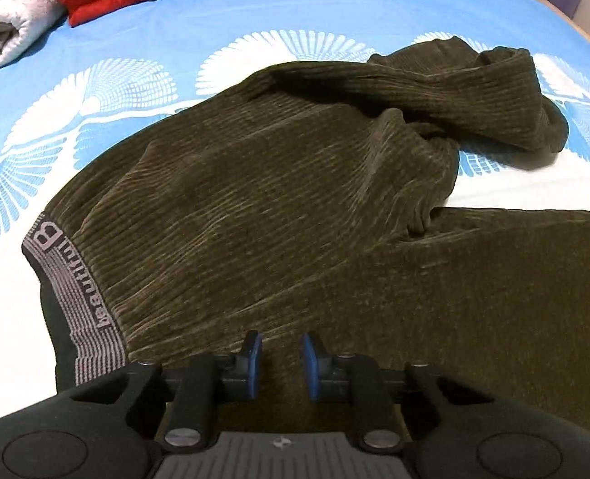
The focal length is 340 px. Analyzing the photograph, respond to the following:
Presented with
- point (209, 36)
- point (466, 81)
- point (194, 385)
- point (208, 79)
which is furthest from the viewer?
point (209, 36)

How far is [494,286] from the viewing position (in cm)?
24.6

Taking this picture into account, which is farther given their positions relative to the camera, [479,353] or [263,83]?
[263,83]

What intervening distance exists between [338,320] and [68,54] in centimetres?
63.8

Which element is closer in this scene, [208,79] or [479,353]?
[479,353]

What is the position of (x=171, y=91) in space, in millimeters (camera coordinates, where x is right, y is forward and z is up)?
(-151, 373, 186)

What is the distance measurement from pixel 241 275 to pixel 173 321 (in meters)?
0.06

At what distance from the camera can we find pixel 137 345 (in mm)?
206

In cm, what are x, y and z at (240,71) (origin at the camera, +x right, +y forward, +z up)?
(-6.9, 39.3, 21.7)

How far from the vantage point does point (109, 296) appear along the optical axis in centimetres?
23.1

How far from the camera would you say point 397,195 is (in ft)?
0.87

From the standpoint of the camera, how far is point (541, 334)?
22.6 cm

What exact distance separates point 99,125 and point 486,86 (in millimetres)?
446

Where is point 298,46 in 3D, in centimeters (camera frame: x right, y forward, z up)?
(0.7, 42.9, 27.7)

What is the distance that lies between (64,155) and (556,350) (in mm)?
548

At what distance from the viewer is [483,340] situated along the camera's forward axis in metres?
0.23

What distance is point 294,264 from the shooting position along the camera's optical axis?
244 millimetres

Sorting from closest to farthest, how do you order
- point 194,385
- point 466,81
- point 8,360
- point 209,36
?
point 194,385
point 8,360
point 466,81
point 209,36

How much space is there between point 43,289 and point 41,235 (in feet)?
0.16

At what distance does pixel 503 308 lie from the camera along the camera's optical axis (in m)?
0.24

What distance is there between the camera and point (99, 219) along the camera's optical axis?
0.25m

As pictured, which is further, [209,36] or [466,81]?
[209,36]

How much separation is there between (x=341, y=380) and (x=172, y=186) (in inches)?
9.33
